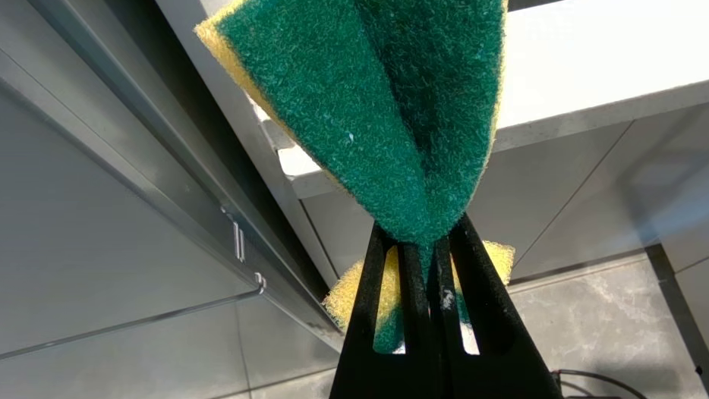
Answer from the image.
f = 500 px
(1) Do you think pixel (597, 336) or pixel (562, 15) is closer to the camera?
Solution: pixel (562, 15)
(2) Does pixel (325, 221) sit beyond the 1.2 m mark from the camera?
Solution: no
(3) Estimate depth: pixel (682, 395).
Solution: approx. 0.945 m
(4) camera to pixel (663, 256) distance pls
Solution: approx. 1.020 m
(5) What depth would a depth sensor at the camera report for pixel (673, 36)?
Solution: approx. 0.376 m
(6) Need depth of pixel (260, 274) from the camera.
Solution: approx. 0.408 m
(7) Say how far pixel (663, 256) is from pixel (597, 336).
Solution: approx. 0.226 m
